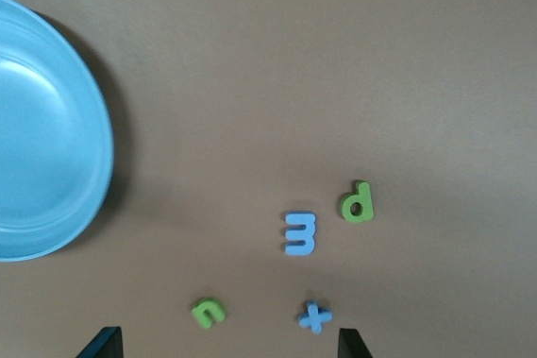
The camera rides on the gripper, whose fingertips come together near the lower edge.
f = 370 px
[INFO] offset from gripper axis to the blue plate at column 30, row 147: Left by 6.6 in and up by 4.0 in.
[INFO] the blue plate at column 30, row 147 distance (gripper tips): 9.3 in.
